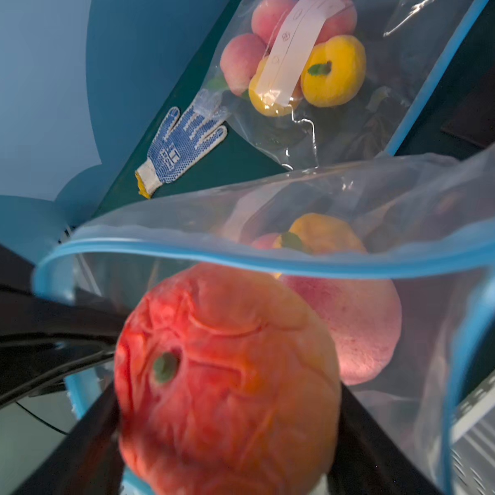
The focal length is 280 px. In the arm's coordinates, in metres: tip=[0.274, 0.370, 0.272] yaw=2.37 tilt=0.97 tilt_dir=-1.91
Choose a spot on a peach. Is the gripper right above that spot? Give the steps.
Peach: at (227, 342)
Spot straight below the gripper: (217, 391)
Error right in the image ≈ 0.019 m
Error up in the image ≈ 0.014 m
Image right, in the arm's axes = (cos(yaw), sin(yaw)) = (cos(2.37), sin(2.37)) = (-0.717, 0.697)
Image up, in the arm's axes = (-sin(yaw), cos(yaw)) = (-0.697, -0.717)
Move = error right · image right + error up · image up = 0.019 · (-0.717, 0.697) + 0.014 · (-0.697, -0.717) = (-0.023, 0.003) m
New position = tip + move = (0.274, 0.370) + (-0.023, 0.003) = (0.251, 0.373) m
Distance to move = √((-0.023)² + 0.003²) = 0.023 m
Lined up (within 0.02 m)? 0.023 ≥ 0.02, so no
